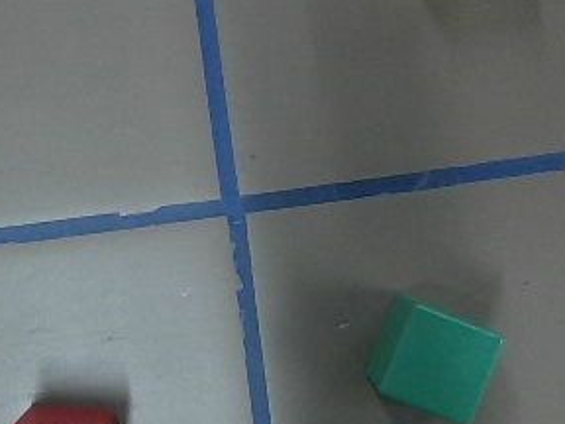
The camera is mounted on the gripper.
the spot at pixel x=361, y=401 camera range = 50.5 centimeters
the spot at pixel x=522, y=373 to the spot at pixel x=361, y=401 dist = 8.9 centimeters
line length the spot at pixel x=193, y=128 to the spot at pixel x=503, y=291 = 19.0 centimeters
